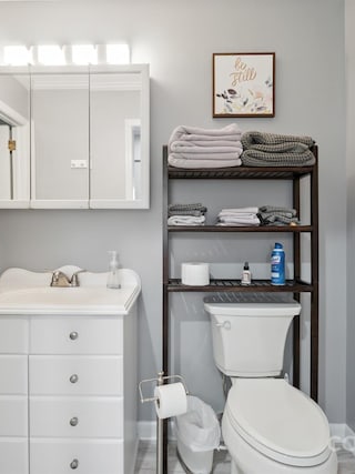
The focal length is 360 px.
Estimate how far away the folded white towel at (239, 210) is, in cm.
181.2
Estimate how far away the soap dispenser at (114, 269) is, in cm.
196.1
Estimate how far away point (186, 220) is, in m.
1.804
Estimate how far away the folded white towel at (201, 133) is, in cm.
170.9
